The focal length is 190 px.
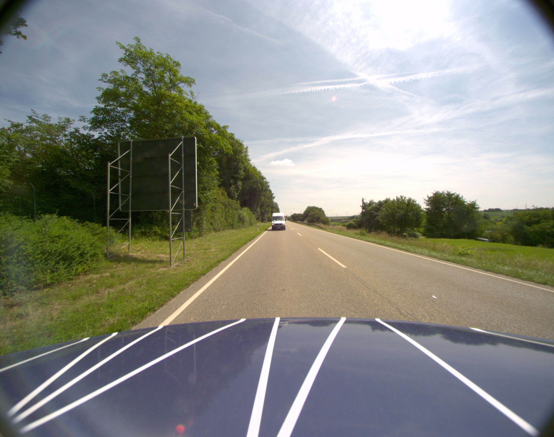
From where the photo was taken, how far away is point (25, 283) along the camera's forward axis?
4209 mm

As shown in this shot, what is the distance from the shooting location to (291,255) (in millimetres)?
8999

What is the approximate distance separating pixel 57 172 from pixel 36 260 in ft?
31.4

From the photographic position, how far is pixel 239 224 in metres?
29.2

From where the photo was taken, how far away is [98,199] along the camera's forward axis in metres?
12.1

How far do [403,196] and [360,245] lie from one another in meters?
32.9

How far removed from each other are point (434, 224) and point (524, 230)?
23654 millimetres

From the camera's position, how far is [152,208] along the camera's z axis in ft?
26.7

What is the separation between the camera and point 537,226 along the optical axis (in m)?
50.4

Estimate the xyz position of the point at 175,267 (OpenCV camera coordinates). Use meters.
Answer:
(-3.96, 1.80, 7.51)

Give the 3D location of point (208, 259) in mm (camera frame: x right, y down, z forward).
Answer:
(-3054, 1699, 8505)

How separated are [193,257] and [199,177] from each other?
8209mm

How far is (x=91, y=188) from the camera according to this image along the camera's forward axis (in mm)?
10523

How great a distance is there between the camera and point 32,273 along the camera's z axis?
4.34 metres

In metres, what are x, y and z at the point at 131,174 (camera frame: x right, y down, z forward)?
(-6.22, -1.95, 8.23)

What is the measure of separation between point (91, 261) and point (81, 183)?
7709 millimetres

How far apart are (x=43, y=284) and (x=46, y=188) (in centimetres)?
1137

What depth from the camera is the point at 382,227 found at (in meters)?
47.6

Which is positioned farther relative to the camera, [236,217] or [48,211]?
[236,217]

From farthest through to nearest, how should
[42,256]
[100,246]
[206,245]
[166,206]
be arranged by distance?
1. [206,245]
2. [166,206]
3. [100,246]
4. [42,256]

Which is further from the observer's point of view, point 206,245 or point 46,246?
point 206,245

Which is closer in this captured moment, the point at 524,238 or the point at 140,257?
the point at 140,257

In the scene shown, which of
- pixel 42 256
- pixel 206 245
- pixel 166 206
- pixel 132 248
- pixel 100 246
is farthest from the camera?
pixel 206 245
